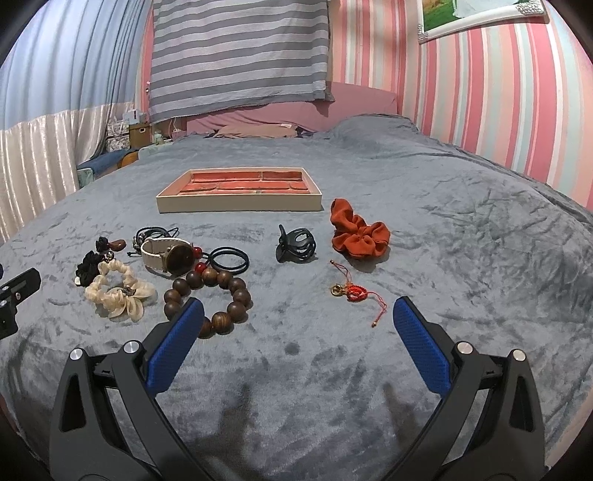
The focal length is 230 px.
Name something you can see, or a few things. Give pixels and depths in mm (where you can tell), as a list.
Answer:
- cream tray [237,204]: 413 mm
- rust scrunchie [360,235]: 309 mm
- black hair ties [228,259]

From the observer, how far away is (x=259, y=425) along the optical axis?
118 millimetres

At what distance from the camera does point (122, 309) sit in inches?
6.85

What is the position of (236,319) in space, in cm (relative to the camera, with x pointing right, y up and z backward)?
(-5.8, -8.0, -20.3)

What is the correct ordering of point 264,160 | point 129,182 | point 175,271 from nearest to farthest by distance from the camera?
point 175,271 → point 129,182 → point 264,160

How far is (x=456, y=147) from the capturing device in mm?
1021

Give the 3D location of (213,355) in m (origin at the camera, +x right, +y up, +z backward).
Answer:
(-0.071, -0.103, -0.167)

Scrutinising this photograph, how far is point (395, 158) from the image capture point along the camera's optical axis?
76.1 centimetres

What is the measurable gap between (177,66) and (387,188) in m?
2.20

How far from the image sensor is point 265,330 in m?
0.20

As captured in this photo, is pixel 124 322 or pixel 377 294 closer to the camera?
pixel 124 322

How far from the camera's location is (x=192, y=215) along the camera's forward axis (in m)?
0.39

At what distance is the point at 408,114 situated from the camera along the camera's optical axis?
1661mm

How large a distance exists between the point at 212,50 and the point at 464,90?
6.649ft

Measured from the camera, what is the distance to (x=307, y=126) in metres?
1.87

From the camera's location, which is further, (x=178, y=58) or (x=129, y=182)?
(x=178, y=58)

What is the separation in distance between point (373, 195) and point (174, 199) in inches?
17.14

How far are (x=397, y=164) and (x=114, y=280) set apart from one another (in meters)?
0.81
